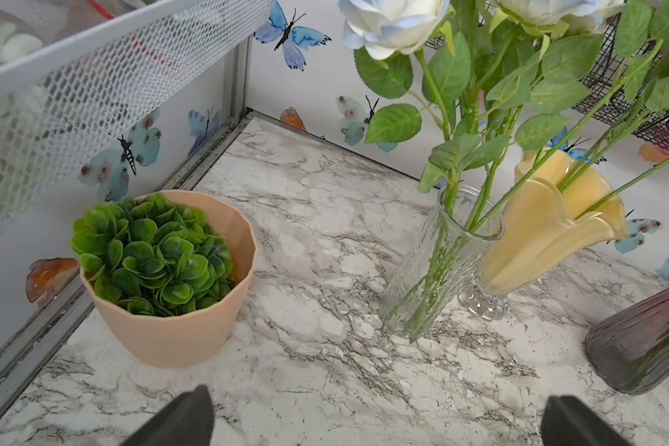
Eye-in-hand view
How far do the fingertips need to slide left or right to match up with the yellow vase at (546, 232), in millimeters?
right: 192mm

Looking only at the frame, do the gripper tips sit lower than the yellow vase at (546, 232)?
yes

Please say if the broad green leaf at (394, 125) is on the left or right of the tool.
right

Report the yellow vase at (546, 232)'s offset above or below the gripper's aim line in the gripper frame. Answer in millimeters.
down: 116mm

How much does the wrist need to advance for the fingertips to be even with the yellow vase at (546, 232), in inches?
about 11.2in

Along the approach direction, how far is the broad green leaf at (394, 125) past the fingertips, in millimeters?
about 238mm

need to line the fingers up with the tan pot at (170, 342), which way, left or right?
left

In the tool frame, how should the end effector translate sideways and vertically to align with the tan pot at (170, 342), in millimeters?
left: 176mm; down: 147mm

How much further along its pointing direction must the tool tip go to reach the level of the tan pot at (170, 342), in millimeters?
about 163mm

